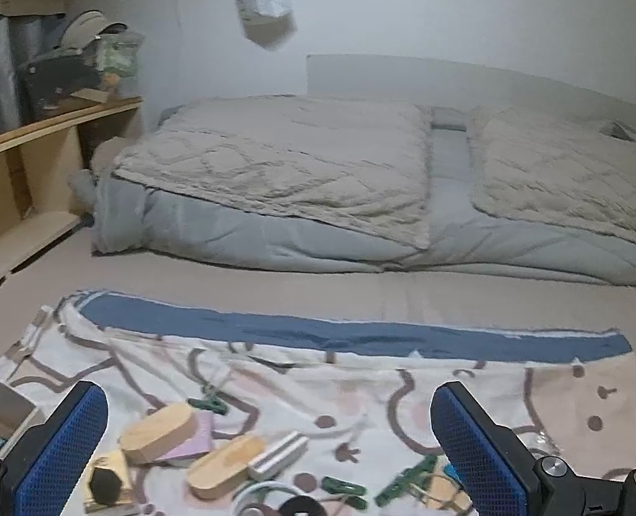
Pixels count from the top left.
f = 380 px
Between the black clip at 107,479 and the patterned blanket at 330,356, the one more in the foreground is the black clip.
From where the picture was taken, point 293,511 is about 28 centimeters away.
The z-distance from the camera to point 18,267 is 68 centimeters.
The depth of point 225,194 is 75 centimeters.
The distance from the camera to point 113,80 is 90 centimeters.
